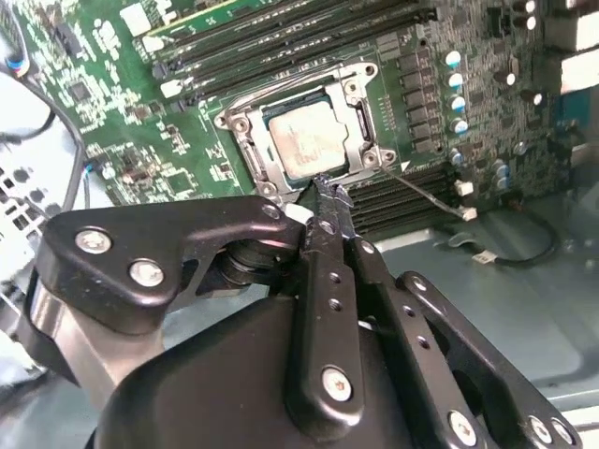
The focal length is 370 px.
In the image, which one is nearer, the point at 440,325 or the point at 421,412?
the point at 421,412

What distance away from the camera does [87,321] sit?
0.07m

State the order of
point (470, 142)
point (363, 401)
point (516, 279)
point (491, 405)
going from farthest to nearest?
point (470, 142), point (516, 279), point (491, 405), point (363, 401)

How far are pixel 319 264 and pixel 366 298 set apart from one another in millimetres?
18

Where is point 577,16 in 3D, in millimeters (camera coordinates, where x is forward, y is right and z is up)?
(178, 135, 100)

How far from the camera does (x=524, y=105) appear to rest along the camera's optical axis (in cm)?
22.4

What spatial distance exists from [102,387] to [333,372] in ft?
0.13

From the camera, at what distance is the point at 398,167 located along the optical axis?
24.6cm

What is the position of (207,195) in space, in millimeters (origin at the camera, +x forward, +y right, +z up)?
(259, -63, 19)

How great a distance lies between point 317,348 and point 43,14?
239mm

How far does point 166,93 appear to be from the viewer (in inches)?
8.07

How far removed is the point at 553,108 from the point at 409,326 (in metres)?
0.21

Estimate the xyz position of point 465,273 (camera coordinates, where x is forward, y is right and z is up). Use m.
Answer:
(0.230, 0.104, -0.032)

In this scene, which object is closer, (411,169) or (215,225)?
(215,225)

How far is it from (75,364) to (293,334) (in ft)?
0.13

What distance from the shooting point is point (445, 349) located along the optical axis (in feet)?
0.33

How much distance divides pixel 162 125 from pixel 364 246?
0.17 metres

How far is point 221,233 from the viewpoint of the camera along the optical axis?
9.3 cm

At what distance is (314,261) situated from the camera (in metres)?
0.10

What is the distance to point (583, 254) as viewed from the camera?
0.20 metres

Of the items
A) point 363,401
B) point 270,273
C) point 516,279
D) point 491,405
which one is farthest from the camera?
point 516,279

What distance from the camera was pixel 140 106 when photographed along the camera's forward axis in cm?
22.6

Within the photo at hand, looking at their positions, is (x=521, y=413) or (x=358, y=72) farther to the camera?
(x=358, y=72)
